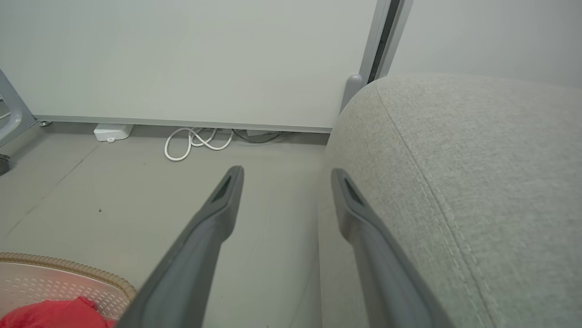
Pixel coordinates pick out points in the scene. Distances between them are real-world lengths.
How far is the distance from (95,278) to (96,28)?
1.753ft

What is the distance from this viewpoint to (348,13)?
1.532 feet

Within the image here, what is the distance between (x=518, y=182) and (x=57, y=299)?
1.849 ft

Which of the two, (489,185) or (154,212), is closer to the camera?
(489,185)

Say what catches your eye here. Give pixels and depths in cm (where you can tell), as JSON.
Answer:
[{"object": "white cable", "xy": [195, 140]}, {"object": "seat", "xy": [454, 159], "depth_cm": 15.6}, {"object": "white box", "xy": [111, 132], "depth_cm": 67.0}]

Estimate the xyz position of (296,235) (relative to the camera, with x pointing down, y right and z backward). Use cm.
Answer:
(16.0, 1.7, -48.9)

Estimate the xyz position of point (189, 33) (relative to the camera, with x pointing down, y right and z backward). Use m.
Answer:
(-0.289, -0.221, -0.493)

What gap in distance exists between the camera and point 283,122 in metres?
0.650

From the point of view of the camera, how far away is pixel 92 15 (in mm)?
463

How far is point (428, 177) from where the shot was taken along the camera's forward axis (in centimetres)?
15.5

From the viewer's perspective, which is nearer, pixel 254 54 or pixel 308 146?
pixel 254 54

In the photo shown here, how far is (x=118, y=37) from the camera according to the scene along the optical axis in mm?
495

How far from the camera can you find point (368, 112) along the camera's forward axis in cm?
25.6

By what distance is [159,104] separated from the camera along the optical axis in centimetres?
61.1

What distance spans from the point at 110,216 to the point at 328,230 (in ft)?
1.632

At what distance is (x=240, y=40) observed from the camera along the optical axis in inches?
19.81

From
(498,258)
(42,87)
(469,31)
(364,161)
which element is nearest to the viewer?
(498,258)

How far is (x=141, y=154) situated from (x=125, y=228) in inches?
9.91
